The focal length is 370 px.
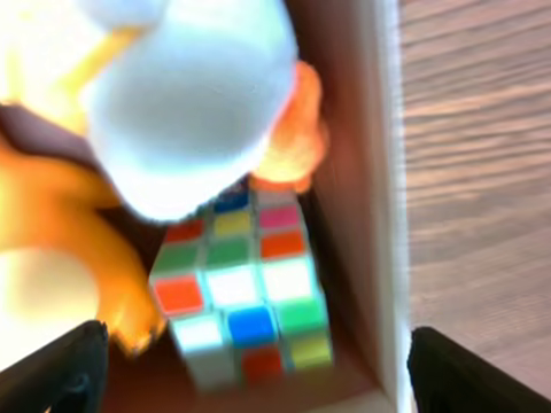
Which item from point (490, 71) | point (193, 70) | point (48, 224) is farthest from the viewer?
point (490, 71)

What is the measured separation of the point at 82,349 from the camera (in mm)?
80

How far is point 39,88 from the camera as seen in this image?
0.10m

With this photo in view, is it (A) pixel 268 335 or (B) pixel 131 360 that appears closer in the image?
(A) pixel 268 335

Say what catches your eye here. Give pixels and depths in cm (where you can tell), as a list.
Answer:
- white wall (386, 172)
- white toy (192, 103): 10.3 cm
- cube (242, 287): 13.0 cm

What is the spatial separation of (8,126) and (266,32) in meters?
0.12

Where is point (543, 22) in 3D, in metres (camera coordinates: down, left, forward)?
(-0.090, -0.131, 0.186)

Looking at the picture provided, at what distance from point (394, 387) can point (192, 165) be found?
0.10m

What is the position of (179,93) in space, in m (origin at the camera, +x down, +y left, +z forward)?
(-0.031, 0.027, 0.102)

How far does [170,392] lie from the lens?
0.14 m

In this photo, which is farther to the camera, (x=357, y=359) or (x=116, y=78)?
(x=357, y=359)

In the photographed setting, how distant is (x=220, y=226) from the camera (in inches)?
5.70

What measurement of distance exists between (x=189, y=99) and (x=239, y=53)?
1.8 centimetres

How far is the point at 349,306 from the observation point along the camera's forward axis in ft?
0.50

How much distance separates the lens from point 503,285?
0.24 meters

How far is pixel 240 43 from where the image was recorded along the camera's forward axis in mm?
99

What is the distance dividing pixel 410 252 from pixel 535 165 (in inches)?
3.33

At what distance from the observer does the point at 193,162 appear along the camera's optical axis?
11.0 cm
